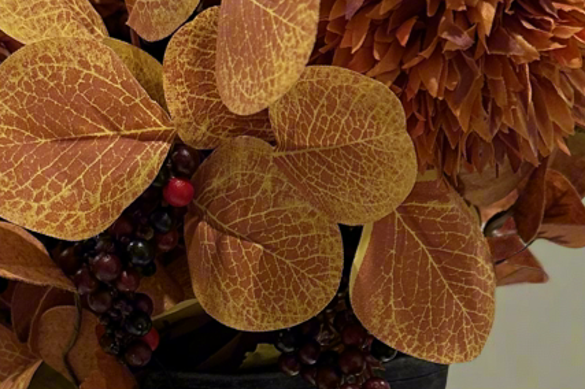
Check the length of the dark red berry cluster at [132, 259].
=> approx. 5.0 centimetres
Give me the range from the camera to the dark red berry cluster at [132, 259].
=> approx. 51.1 centimetres
